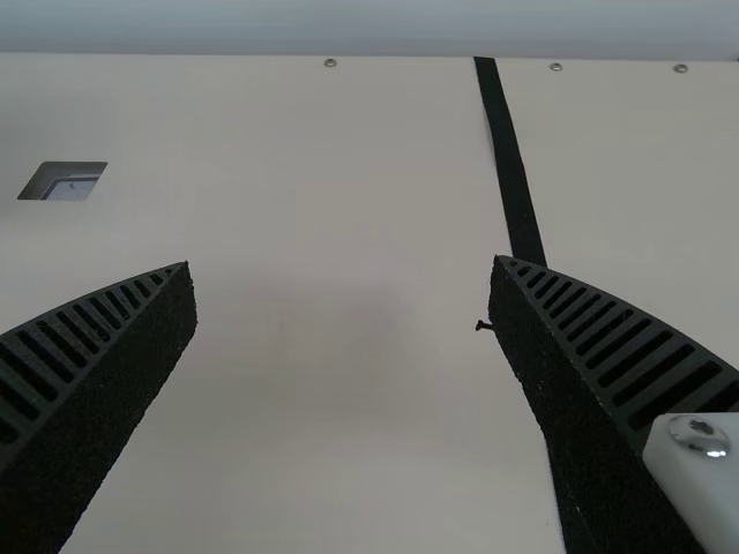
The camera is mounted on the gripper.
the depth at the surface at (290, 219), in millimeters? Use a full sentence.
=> As far as I can tell, the surface at (290, 219) is 373 mm from the camera.
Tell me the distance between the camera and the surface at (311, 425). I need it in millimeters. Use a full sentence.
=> The range from the camera to the surface at (311, 425) is 271 mm.
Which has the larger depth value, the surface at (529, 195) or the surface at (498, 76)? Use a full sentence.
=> From the camera's viewpoint, the farther of the surface at (529, 195) and the surface at (498, 76) is the surface at (498, 76).
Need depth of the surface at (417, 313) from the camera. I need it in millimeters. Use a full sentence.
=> The camera sees the surface at (417, 313) at a depth of 318 mm.
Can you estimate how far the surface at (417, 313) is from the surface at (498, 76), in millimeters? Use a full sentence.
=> Going straight from the surface at (498, 76) to the surface at (417, 313) covers 326 mm.
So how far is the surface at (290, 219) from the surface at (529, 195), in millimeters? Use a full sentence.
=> The actual distance between the surface at (290, 219) and the surface at (529, 195) is close to 203 mm.
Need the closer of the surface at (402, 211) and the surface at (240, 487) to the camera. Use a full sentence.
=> The nearer to the camera, of the surface at (402, 211) and the surface at (240, 487), is the surface at (240, 487).
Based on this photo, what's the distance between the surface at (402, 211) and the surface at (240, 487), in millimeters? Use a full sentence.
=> The surface at (402, 211) and the surface at (240, 487) sit about 235 mm from each other.
